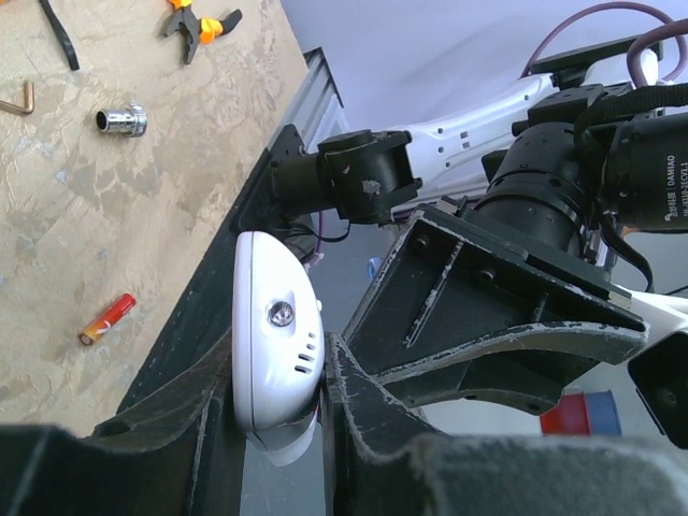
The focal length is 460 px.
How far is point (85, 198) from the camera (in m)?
0.295
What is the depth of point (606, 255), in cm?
23.9
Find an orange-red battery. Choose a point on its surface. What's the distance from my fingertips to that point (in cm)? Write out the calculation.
Where the fingertips would meet: pixel (287, 338), depth: about 14.8 cm
Orange-red battery: pixel (91, 333), depth: about 27.6 cm
Forward = object depth - fingertip depth = 27.6 - 14.8 = 12.8 cm
Right of the fingertips: about -12.4 cm
Down from the fingertips: about 1.9 cm
Distance = sqrt(forward^2 + right^2 + down^2) = sqrt(12.8^2 + (-12.4)^2 + 1.9^2) = 17.9 cm
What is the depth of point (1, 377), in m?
0.234
